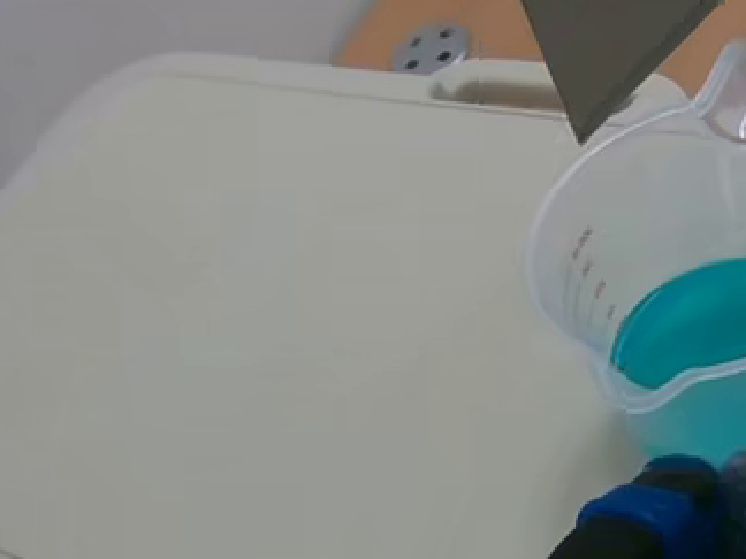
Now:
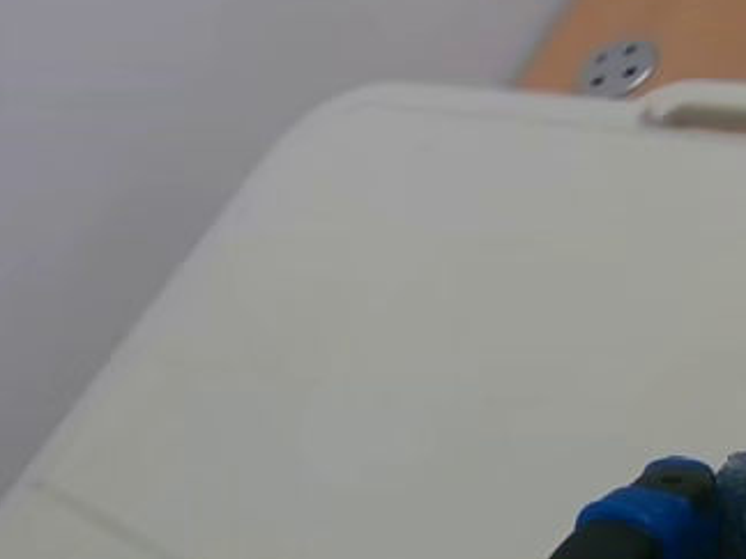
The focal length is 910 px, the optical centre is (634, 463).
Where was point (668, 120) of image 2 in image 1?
[460, 95]
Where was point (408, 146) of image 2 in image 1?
[203, 117]
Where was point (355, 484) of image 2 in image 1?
[153, 445]
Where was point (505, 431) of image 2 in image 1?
[301, 387]
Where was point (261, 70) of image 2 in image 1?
[47, 40]
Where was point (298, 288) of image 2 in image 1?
[90, 258]
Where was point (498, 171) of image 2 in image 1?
[294, 142]
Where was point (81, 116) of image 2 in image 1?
out of view
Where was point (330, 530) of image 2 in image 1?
[127, 491]
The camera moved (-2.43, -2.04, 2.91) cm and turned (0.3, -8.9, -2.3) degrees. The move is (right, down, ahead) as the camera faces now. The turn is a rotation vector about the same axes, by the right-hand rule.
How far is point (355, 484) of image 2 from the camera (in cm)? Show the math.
Same point in image 1: (153, 445)
Lens distortion: small
Corrected for the turn = (153, 445) rotated by (-0.3, 8.9, 2.3) degrees = (322, 435)
Parallax in y = 435 - 484 = -49 px
Pixels from centre = 435 - 463 = -28 px
Depth = (focal length * move down - pixels from centre * move ahead) / parallax = (910 * (-2.04) - (-28) * 2.91) / (-49) = (-1856.4 - (-81.48)) / (-49) = -1774.92 / (-49) = 36.2 cm
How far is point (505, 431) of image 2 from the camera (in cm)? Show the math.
Same point in image 1: (301, 387)
Lens distortion: small
Corrected for the turn = (301, 387) rotated by (-0.3, 8.9, 2.3) degrees = (457, 385)
Parallax in x = 457 - 505 = -48 px
Pixels from centre = 457 - 634 = -177 px
Depth = (focal length * move right - pixels from centre * move ahead) / parallax = (910 * (-2.43) - (-177) * 2.91) / (-48) = (-2211.3 - (-515.07)) / (-48) = -1696.23 / (-48) = 35.3 cm
